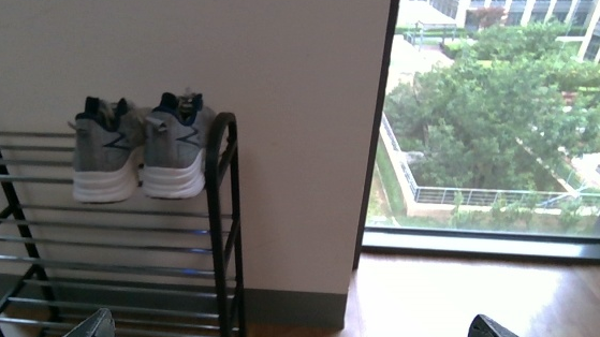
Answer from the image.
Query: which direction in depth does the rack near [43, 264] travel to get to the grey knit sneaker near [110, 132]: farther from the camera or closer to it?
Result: Closer.
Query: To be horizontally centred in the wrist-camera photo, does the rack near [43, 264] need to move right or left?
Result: Right.
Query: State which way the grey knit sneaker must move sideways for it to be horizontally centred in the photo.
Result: Right.
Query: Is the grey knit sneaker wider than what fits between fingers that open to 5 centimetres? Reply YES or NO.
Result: YES.
